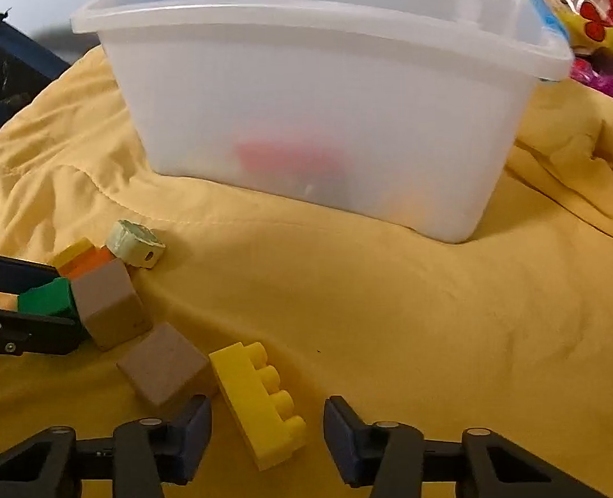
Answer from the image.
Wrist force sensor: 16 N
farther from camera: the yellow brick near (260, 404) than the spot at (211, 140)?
no
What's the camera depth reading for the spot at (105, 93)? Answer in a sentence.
The spot at (105, 93) appears at a camera distance of 38.5 cm.
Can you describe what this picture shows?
A few colourful blocks lie on a yellow cloth in front of a translucent white plastic bin, with black gripper parts visible at the bottom and left edges.
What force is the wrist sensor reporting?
The wrist sensor is reporting 16 N.
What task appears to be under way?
Probably picking up toy blocks
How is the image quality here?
The picture is slightly soft, but the main objects are easy to make out.
